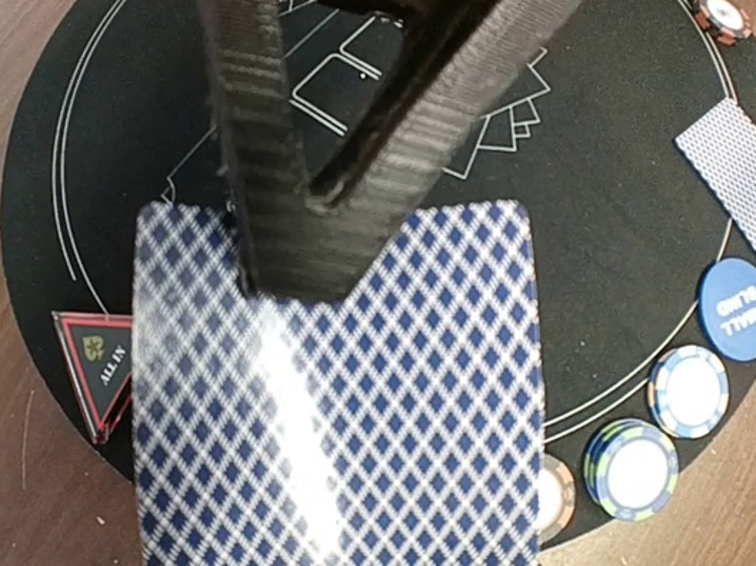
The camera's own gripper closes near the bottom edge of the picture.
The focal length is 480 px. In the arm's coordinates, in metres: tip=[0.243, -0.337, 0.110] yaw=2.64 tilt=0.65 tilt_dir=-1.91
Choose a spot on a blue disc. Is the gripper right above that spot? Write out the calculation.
Blue disc: pixel (738, 312)
Spot straight below the gripper: (353, 562)
Error right in the picture ≈ 0.169 m
Error up in the picture ≈ 0.071 m
Picture right, in the arm's axes = (cos(yaw), sin(yaw)) = (cos(2.64), sin(2.64)) = (-0.877, 0.481)
Picture up, in the arm's axes = (-sin(yaw), cos(yaw)) = (-0.481, -0.877)
Move = error right * picture right + error up * picture up = 0.169 * (-0.877, 0.481) + 0.071 * (-0.481, -0.877) = (-0.182, 0.019) m
Goal = tip + move = (0.243, -0.337) + (-0.182, 0.019) = (0.061, -0.318) m
Distance to move = sqrt((-0.182)^2 + 0.019^2) = 0.183 m
Lined up (within 0.02 m)? 0.183 >= 0.02, so no
